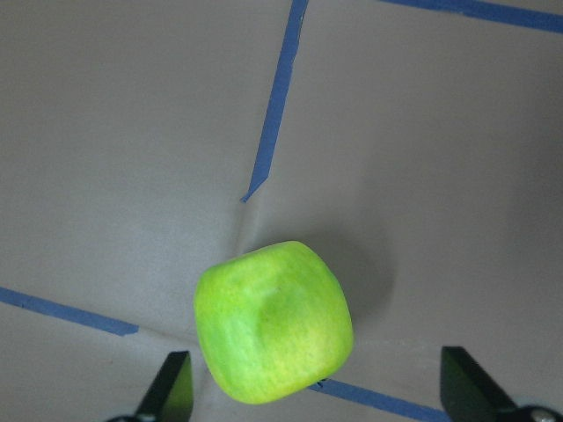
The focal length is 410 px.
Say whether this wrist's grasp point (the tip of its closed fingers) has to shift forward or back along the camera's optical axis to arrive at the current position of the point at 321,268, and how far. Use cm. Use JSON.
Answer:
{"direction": "forward", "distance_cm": 4.1}

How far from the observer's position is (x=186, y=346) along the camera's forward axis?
263 millimetres

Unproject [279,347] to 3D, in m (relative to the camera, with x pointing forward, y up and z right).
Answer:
(0.177, -0.059, -0.002)

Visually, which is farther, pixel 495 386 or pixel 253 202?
pixel 253 202

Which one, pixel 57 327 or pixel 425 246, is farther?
pixel 57 327

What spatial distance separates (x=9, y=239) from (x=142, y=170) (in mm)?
106

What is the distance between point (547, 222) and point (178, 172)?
221 mm

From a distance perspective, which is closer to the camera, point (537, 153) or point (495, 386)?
point (495, 386)

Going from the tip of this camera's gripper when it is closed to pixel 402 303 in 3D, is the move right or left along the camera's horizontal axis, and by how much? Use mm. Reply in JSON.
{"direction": "right", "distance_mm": 60}

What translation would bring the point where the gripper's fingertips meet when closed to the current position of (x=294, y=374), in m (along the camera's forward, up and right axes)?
(0.020, -0.015, -0.007)

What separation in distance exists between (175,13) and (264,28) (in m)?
0.057

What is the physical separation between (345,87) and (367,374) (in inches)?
6.88

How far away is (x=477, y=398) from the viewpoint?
0.385 feet

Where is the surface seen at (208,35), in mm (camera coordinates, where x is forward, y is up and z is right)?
(253, 109, -47)

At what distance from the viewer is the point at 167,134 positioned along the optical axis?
0.259 m

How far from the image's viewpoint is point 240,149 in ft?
0.831

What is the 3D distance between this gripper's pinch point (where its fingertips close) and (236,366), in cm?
4.0

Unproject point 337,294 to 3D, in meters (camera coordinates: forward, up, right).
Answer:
(0.197, -0.040, 0.026)

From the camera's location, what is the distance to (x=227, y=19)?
25.1 centimetres

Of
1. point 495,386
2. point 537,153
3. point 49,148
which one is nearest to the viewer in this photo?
point 495,386

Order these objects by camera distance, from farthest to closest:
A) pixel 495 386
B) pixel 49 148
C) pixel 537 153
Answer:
pixel 49 148
pixel 537 153
pixel 495 386

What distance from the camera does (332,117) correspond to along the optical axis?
0.246 metres

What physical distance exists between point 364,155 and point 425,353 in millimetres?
125

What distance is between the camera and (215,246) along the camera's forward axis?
0.258 m

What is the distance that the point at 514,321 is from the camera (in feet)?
0.781

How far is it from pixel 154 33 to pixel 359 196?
0.537 ft

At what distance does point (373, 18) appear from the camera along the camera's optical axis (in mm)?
241
